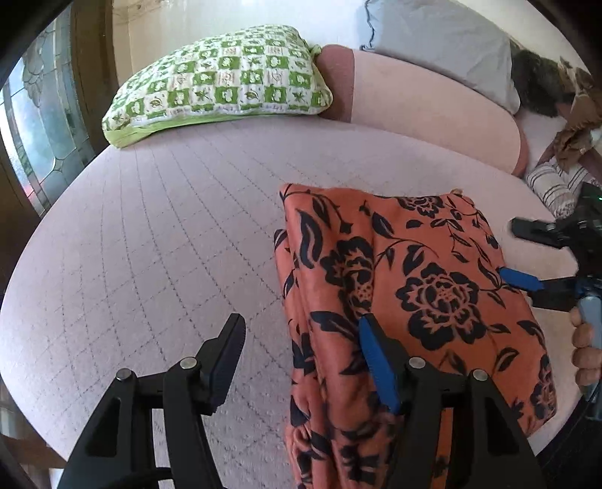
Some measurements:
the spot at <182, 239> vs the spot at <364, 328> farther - The spot at <182, 239>
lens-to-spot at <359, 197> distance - 7 in
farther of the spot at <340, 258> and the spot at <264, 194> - The spot at <264, 194>
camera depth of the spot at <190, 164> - 12 in
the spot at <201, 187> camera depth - 11 in
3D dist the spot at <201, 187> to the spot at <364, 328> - 11 in
